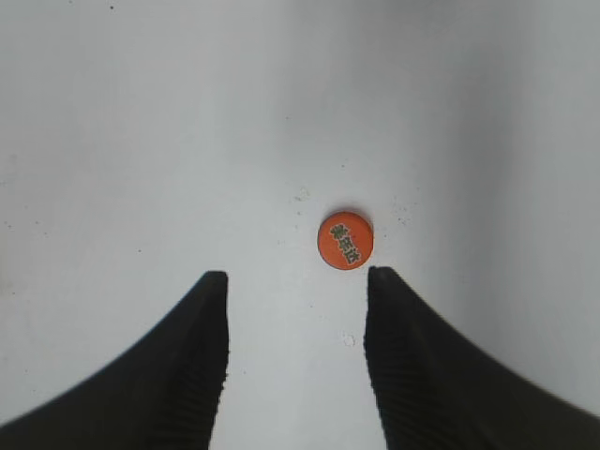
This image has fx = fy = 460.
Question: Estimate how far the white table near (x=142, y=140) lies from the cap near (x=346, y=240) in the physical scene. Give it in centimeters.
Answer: 12 centimeters

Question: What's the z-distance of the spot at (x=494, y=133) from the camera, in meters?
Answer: 0.22 meters

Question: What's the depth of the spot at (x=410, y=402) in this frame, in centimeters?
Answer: 8 centimeters

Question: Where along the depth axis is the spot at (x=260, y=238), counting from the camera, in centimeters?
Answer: 25 centimeters

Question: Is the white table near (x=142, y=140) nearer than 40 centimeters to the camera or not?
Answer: yes

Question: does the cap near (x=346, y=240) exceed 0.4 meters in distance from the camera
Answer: no

